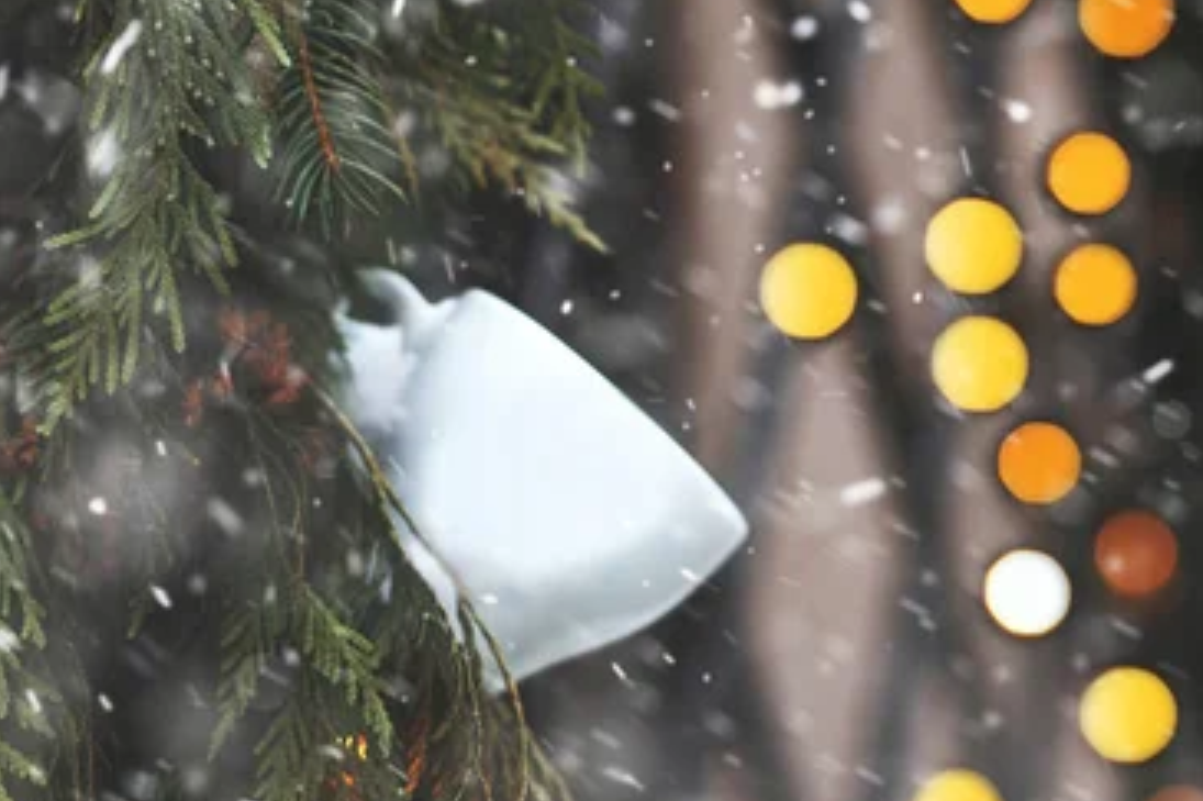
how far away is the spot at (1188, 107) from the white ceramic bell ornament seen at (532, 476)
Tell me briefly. Best guess: 14.2 cm.
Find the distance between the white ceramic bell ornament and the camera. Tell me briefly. 53.3 cm, roughly.
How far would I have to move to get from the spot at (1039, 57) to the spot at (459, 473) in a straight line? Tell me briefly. Approximately 13.5 cm.
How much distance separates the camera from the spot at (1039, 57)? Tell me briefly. Depth: 54.0 cm.
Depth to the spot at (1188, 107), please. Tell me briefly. Depth: 53.6 cm.
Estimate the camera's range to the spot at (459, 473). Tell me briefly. I'd say 53.1 cm.
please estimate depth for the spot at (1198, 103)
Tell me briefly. Close to 53.6 cm.
